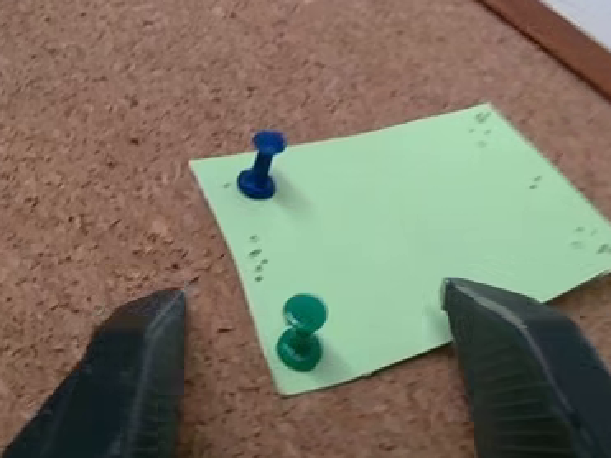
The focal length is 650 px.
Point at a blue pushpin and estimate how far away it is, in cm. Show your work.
Pixel: (264, 162)
Edge pixels: (252, 198), (269, 131)
Apparent span = sqrt((269 - 252)^2 + (198 - 131)^2) = 69 px
Actual span: about 1.4 cm
Distance from the camera = focal length * actual span / apparent span = 650 * 1.4 / 69 = 13.2 cm
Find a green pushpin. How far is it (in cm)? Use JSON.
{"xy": [300, 328], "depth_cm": 9.8}
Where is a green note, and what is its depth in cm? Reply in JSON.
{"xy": [430, 229], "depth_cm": 13.0}
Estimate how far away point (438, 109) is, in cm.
15.5
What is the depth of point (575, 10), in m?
0.225
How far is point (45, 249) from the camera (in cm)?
11.2
